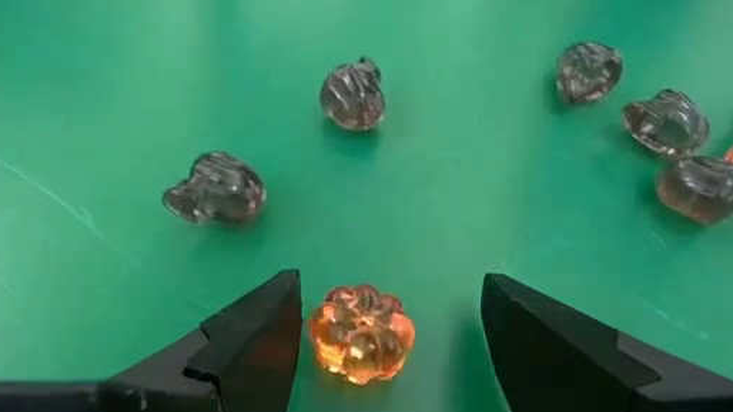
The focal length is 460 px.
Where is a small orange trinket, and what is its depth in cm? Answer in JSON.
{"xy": [361, 325], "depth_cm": 9.8}
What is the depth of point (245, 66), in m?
0.169
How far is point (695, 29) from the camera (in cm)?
19.3
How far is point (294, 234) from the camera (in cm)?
12.5
